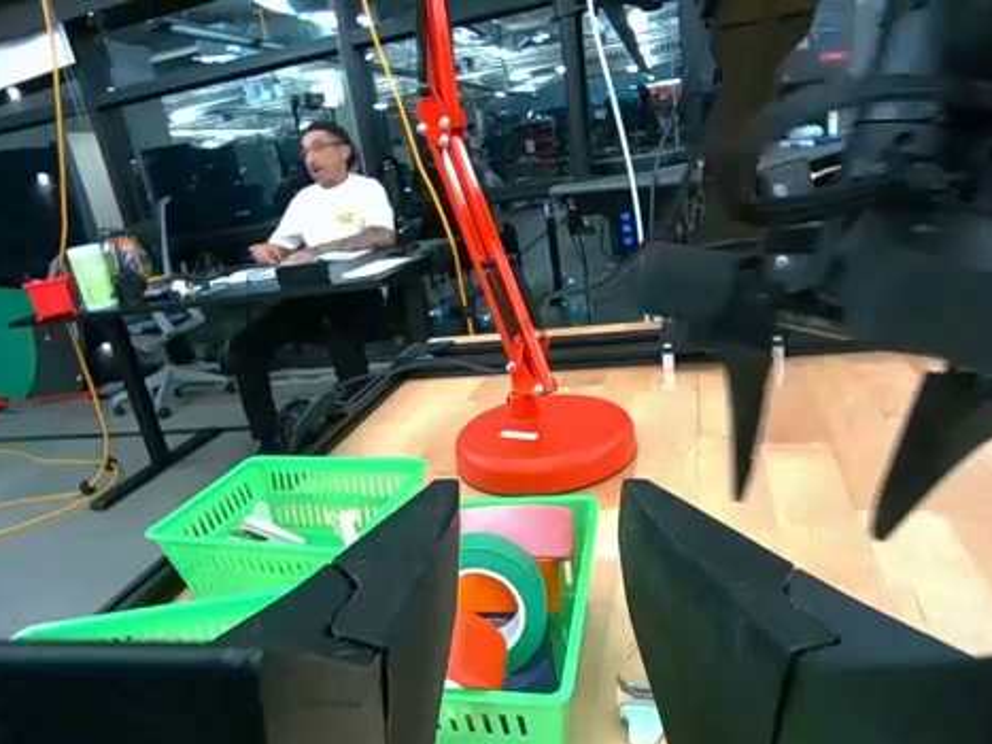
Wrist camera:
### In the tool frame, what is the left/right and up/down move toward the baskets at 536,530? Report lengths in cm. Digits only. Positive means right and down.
(2.2, 13.7)

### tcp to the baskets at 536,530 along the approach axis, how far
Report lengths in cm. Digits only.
21.8

